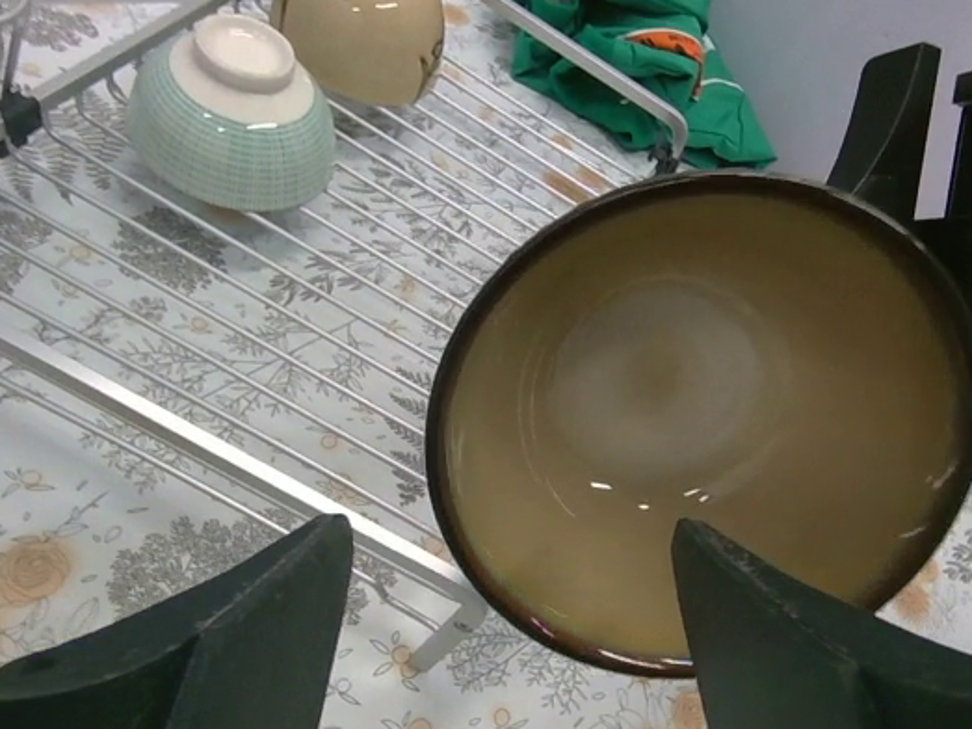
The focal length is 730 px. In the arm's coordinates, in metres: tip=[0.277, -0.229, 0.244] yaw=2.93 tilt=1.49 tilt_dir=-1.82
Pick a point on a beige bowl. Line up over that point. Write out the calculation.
Beige bowl: at (372, 47)
Going straight down, the gripper lands at: (480, 565)
Error right in the image ≈ -0.042 m
Error up in the image ≈ 0.389 m
Image right, in the arm's axes = (cos(yaw), sin(yaw)) = (cos(2.93), sin(2.93)) = (-0.978, 0.210)
Image up, in the arm's axes = (-sin(yaw), cos(yaw)) = (-0.210, -0.978)
Move = error right * image right + error up * image up = -0.042 * (-0.978, 0.210) + 0.389 * (-0.210, -0.978) = (-0.041, -0.389) m
Goal = tip + move = (0.277, -0.229) + (-0.041, -0.389) = (0.236, -0.618) m
Length of the move = sqrt((-0.041)^2 + (-0.389)^2) = 0.391 m
Lined up before moving (within 0.02 m)? 0.391 >= 0.02, so no
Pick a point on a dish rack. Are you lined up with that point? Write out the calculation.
Dish rack: at (331, 350)
Going straight down, the gripper lands at: (480, 565)
Error right in the image ≈ -0.023 m
Error up in the image ≈ 0.215 m
Image right, in the arm's axes = (cos(yaw), sin(yaw)) = (cos(2.93), sin(2.93)) = (-0.978, 0.210)
Image up, in the arm's axes = (-sin(yaw), cos(yaw)) = (-0.210, -0.978)
Move = error right * image right + error up * image up = -0.023 * (-0.978, 0.210) + 0.215 * (-0.210, -0.978) = (-0.023, -0.215) m
Goal = tip + move = (0.277, -0.229) + (-0.023, -0.215) = (0.254, -0.444) m
Length of the move = sqrt((-0.023)^2 + (-0.215)^2) = 0.216 m
Lined up (within 0.02 m)? 0.216 >= 0.02, so no
